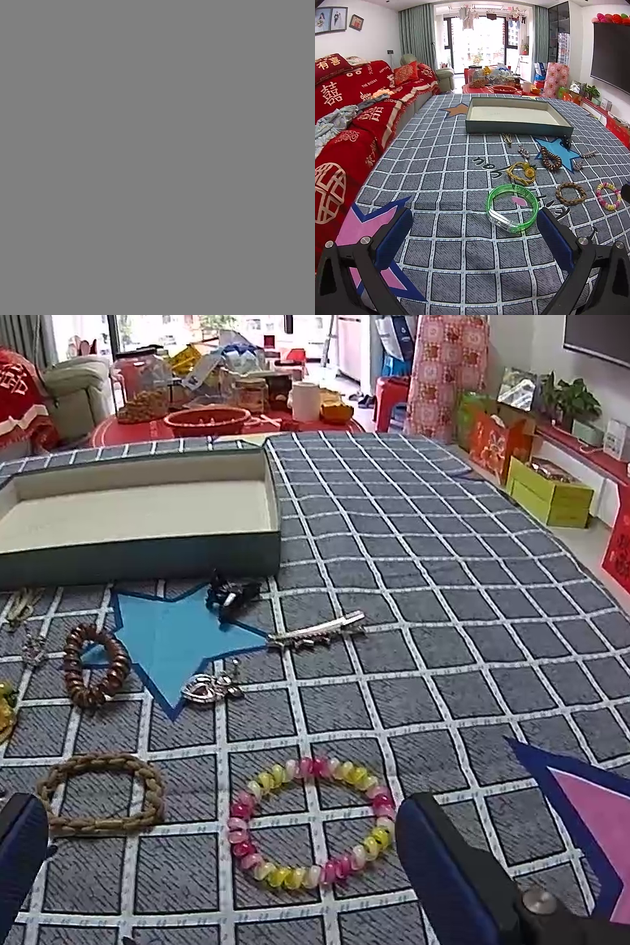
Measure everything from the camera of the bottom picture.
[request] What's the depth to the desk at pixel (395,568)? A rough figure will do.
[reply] 15 in
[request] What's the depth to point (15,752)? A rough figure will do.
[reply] 8 in
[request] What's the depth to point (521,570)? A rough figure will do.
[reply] 15 in
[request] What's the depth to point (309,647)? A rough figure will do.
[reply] 12 in
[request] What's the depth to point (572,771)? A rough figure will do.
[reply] 9 in
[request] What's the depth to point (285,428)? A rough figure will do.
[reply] 43 in
